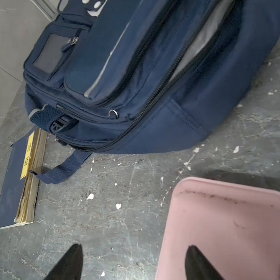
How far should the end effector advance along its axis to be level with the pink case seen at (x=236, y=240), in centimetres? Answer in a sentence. Ignoring sideways offset, the pink case seen at (x=236, y=240) is ahead of the fingertips along the gripper's axis by 2.2 centimetres.
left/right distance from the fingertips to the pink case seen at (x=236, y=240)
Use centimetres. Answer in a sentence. The side offset from the fingertips to the pink case seen at (x=236, y=240) works out to 7.3 centimetres to the right.
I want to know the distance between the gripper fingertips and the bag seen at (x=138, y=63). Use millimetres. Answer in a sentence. The gap from the gripper tips to the bag seen at (x=138, y=63) is around 159 millimetres.
